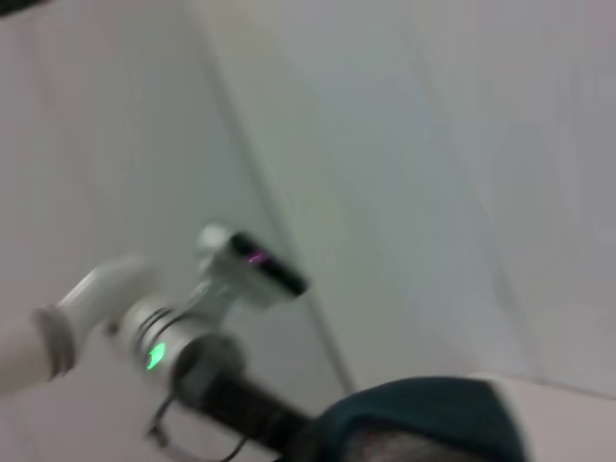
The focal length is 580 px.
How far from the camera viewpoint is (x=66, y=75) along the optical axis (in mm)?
1270

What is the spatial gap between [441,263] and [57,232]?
87.8cm

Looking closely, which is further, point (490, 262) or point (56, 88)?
point (56, 88)

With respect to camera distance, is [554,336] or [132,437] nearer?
[554,336]

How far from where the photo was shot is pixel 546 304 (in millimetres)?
641

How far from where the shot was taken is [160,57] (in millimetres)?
1298

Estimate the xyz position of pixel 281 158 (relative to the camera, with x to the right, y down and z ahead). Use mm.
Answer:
(-65, -147, 1143)

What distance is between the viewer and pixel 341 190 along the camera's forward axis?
96.3cm

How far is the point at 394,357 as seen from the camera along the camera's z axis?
1067mm

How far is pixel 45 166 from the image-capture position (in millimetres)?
1266

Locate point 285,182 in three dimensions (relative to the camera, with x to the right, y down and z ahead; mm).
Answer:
(-59, -103, 1180)

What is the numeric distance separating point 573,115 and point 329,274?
726mm

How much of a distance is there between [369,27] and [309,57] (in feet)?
0.60

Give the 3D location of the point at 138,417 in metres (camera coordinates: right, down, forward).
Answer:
(-0.397, 0.416, 1.325)

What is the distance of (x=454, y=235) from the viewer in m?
0.73

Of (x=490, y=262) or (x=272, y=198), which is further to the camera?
(x=272, y=198)

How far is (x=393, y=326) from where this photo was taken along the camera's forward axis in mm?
1013

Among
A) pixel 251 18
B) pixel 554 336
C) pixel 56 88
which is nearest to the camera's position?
pixel 554 336

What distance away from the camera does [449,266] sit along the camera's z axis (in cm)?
77.3

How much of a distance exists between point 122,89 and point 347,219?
63.4 centimetres

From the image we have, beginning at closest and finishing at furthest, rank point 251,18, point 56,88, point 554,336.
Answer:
point 554,336, point 251,18, point 56,88

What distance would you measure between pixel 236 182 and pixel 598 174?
0.93 metres

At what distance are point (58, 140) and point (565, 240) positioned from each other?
3.538 feet
